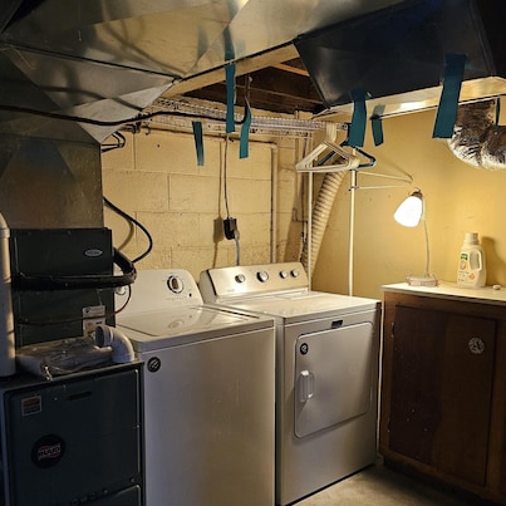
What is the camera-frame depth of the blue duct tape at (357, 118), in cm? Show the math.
Edge pixels: (361, 89), (355, 147)
Physical size parallel to the image plane ≈ 18.2 cm
Size in pixels = sqrt((361 - 355)^2 + (147 - 89)^2) = 58 px
Focal length ≈ 480 px
Distance = focal length * physical size / size in pixels = 480 * 18.2 / 58 = 150.6 cm
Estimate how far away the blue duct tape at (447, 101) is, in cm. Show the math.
Edge pixels: (457, 53), (443, 139)
Physical size parallel to the image plane ≈ 22.4 cm
Size in pixels = sqrt((457 - 443)^2 + (139 - 53)^2) = 87 px
Distance = focal length * physical size / size in pixels = 480 * 22.4 / 87 = 123.6 cm
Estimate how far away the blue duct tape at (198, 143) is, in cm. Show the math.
Edge pixels: (196, 120), (201, 166)
Physical size parallel to the image plane ≈ 17.3 cm
Size in pixels = sqrt((201 - 196)^2 + (166 - 120)^2) = 46 px
Distance = focal length * physical size / size in pixels = 480 * 17.3 / 46 = 180.5 cm
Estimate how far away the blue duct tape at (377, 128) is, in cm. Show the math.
Edge pixels: (377, 105), (377, 146)
Physical size parallel to the image plane ≈ 14.3 cm
Size in pixels = 146 - 105 = 41 px
Distance = focal length * physical size / size in pixels = 480 * 14.3 / 41 = 167.4 cm
